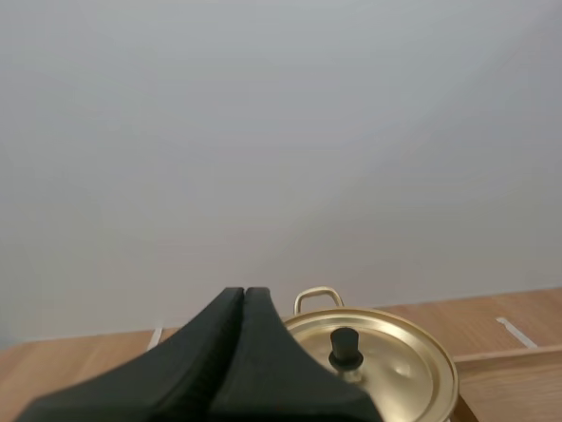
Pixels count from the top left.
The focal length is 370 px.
range to pixel (319, 189) (cm): 46.7
sensor-to-pixel (514, 401) distance (cm): 33.0
pixel (35, 196) camera depth (cm): 44.8
camera-to-pixel (489, 396) distance (cm): 33.7
